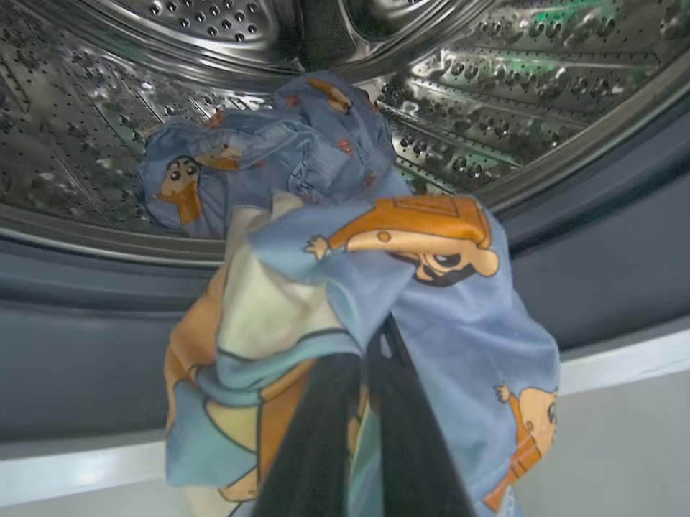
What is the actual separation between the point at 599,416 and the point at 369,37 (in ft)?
1.953

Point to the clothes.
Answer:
[417,287]

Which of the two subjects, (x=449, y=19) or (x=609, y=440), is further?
(x=609, y=440)

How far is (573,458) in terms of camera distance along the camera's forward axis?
1.516 feet

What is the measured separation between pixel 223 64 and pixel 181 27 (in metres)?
0.050

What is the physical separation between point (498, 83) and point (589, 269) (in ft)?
0.728

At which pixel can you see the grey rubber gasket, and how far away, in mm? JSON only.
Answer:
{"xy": [669, 237], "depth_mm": 122}

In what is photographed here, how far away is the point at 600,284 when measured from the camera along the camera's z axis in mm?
143

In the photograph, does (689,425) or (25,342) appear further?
(689,425)

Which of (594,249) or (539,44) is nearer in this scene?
(594,249)

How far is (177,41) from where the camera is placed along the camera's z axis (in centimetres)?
36.3

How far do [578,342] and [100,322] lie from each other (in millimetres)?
208

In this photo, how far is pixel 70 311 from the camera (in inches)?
6.06

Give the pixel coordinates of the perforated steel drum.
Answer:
(23, 129)

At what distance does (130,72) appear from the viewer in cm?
34.1

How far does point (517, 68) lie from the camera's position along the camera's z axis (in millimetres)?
289

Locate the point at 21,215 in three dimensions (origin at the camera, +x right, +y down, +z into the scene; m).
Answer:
(-0.140, -0.019, 0.157)

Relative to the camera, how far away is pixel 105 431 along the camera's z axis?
5.45 inches

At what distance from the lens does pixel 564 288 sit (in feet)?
0.509

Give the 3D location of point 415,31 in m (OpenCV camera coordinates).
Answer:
(0.076, -0.249, 0.372)
